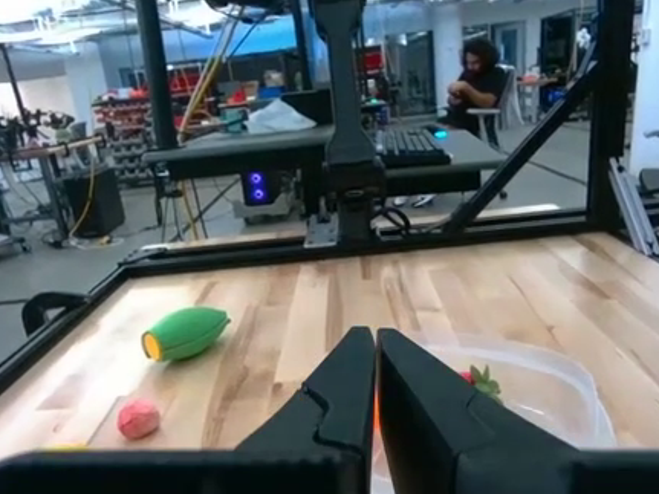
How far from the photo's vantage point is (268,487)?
0.114ft

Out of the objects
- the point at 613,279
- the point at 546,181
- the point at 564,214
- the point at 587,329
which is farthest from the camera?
the point at 546,181

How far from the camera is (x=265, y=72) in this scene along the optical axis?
13.601ft

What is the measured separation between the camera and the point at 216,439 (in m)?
0.377

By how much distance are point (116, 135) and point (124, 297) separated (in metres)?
4.201

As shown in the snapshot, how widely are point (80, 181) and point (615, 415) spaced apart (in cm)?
395.2

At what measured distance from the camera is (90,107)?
455.1 centimetres

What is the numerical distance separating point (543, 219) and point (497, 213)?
7.5 cm

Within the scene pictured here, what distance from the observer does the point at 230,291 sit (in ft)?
2.177

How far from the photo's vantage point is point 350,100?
69.9 centimetres

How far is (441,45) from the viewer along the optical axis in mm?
4185

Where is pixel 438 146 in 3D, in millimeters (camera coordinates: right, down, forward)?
(258, -238, 1183)

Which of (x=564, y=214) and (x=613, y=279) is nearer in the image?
(x=613, y=279)

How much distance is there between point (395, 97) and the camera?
426.2cm

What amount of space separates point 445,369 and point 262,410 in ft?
1.159

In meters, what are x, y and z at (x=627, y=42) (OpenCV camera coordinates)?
(0.392, -0.269, 0.654)

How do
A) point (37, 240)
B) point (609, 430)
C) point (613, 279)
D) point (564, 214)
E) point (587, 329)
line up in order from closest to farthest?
point (609, 430), point (587, 329), point (613, 279), point (564, 214), point (37, 240)

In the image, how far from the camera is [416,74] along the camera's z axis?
4.223 m

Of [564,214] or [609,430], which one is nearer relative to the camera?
[609,430]

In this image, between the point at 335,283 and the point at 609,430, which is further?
the point at 335,283

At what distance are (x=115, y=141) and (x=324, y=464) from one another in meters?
4.839

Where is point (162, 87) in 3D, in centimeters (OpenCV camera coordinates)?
(-35.1, -33.4, 104.8)

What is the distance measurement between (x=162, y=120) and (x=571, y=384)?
95.3 centimetres
